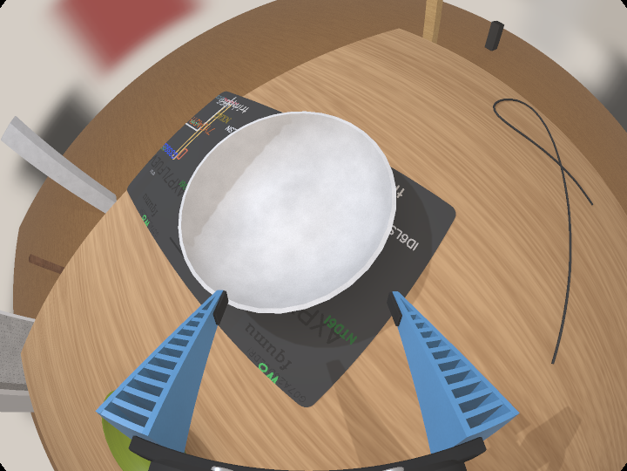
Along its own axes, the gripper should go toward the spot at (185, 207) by 10 cm left and 2 cm up.
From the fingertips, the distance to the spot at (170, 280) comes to 16 cm.
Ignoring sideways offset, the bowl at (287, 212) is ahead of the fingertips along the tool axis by 10 cm.
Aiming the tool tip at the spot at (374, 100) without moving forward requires 8 cm right and 12 cm up.
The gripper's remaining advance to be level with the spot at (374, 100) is 19 cm.
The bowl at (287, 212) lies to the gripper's left.
